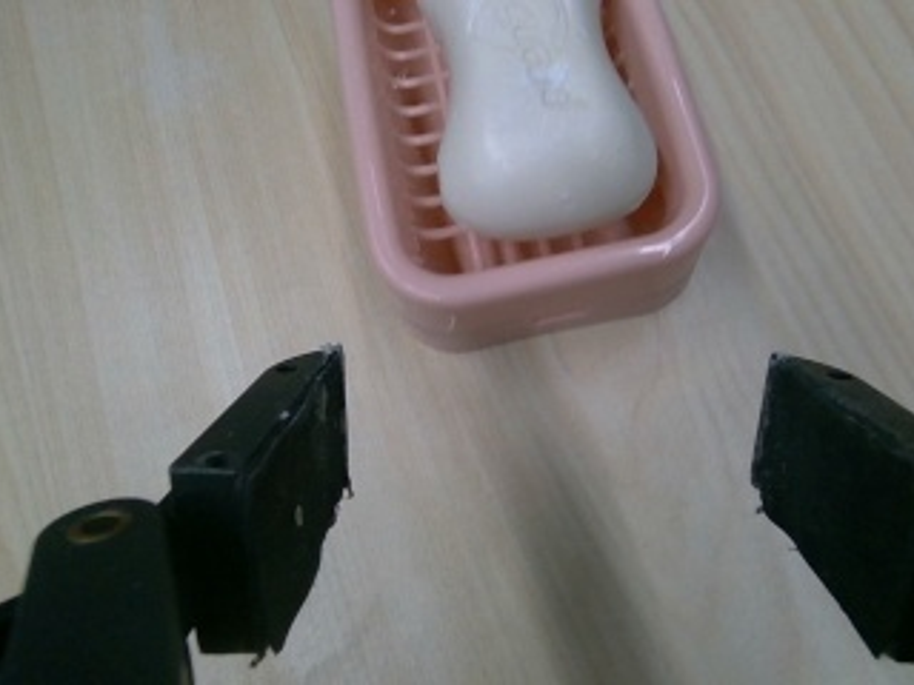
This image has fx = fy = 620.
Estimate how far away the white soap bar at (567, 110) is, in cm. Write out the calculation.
Actual span ≈ 4.2 cm
Edges: (448, 123), (632, 103)
Span in pixels = √((632 - 448)² + (123 - 103)²) = 185 px
Depth = focal length · actual span / span in pixels = 620 · 4.2 / 185 = 14.1 cm
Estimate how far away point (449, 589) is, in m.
0.154
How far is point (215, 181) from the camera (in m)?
0.192
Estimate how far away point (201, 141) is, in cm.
19.7
